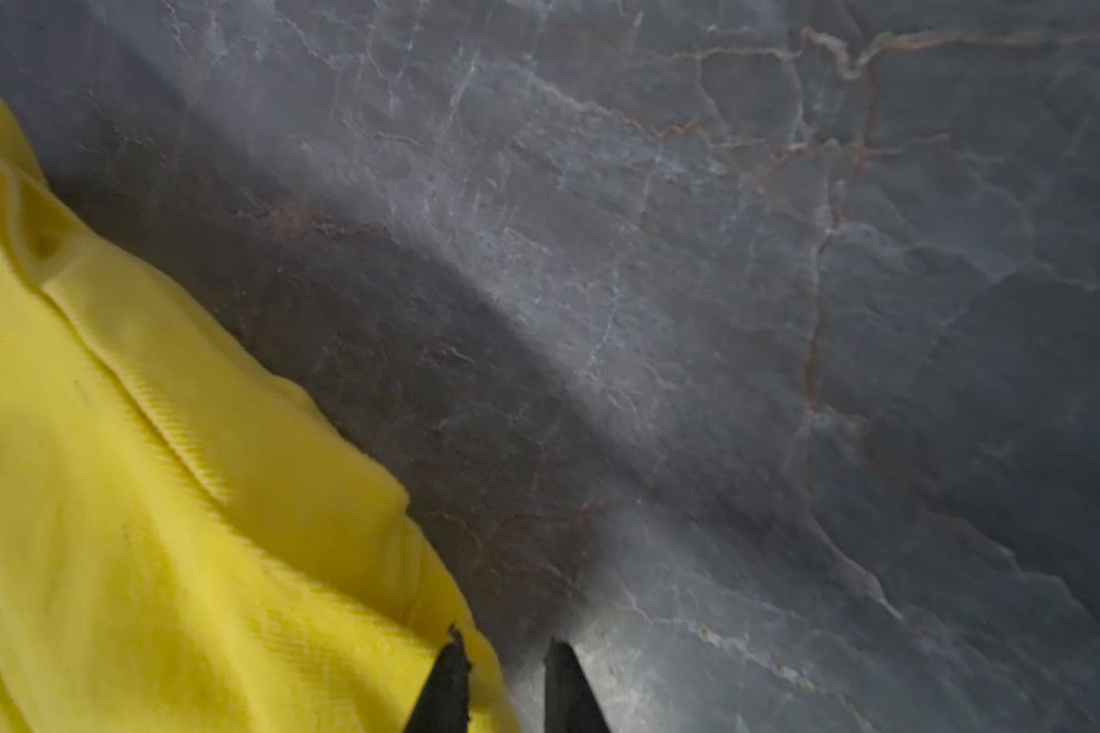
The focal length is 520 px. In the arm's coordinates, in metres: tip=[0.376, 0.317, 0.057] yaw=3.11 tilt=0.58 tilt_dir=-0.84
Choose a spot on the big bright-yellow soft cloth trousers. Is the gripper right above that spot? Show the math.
Big bright-yellow soft cloth trousers: at (163, 589)
Spot straight below the gripper: (568, 586)
Gap right in the picture ≈ -0.092 m
Gap up in the picture ≈ -0.001 m
Picture right, in the arm's axes = (cos(yaw), sin(yaw)) = (cos(3.11), sin(3.11)) = (-1.000, 0.032)
Picture up, in the arm's axes = (-sin(yaw), cos(yaw)) = (-0.032, -1.000)
Move = gap right × picture right + gap up × picture up = -0.092 × (-1.000, 0.032) + (-0.001) × (-0.032, -1.000) = (0.092, -0.002) m
Goal = tip + move = (0.376, 0.317) + (0.092, -0.002) = (0.468, 0.315) m
Distance to move = √(0.092² + (-0.002)²) = 0.092 m
Lined up (within 0.02 m)? 0.092 ≥ 0.02, so no
